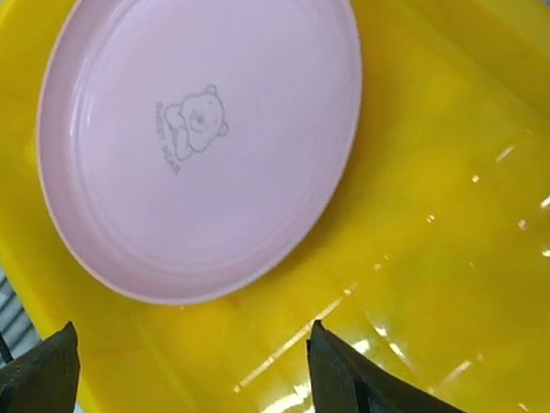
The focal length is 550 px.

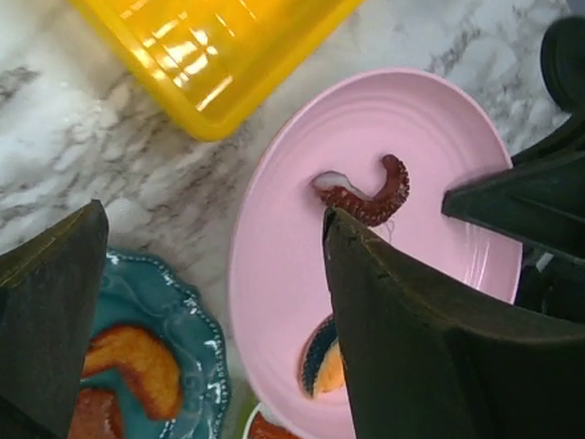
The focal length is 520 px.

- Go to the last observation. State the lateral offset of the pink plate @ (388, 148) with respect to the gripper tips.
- right: 3.7 inches
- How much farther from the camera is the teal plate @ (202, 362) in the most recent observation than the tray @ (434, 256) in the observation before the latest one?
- 4.9 inches
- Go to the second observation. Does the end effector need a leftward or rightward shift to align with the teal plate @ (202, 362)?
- left
